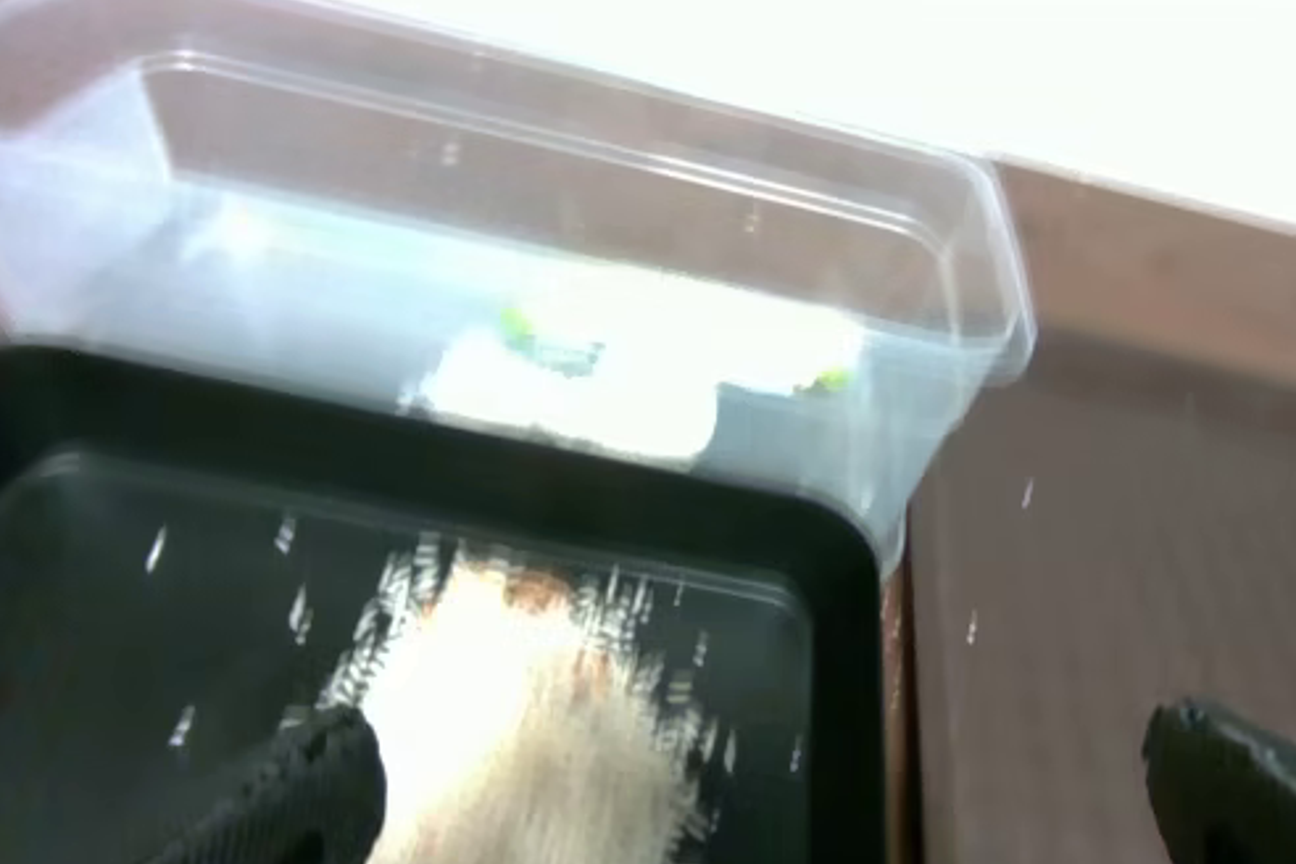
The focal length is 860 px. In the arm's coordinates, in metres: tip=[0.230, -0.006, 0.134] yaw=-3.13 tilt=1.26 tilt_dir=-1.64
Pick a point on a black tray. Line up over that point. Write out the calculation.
Black tray: pixel (88, 457)
Where the gripper would land: below the picture
Gap right in the picture ≈ -0.181 m
Gap up in the picture ≈ 0.141 m
Picture right, in the arm's axes = (cos(yaw), sin(yaw)) = (cos(-3.13), sin(-3.13)) = (-1.000, -0.012)
Picture up, in the arm's axes = (-sin(yaw), cos(yaw)) = (0.012, -1.000)
Move = gap right * picture right + gap up * picture up = -0.181 * (-1.000, -0.012) + 0.141 * (0.012, -1.000) = (0.183, -0.139) m
New position = tip + move = (0.230, -0.006) + (0.183, -0.139) = (0.413, -0.145) m
Distance to move = sqrt(0.183^2 + (-0.139)^2) = 0.230 m
Lined up before the move (within 0.02 m)? 0.230 >= 0.02, so no
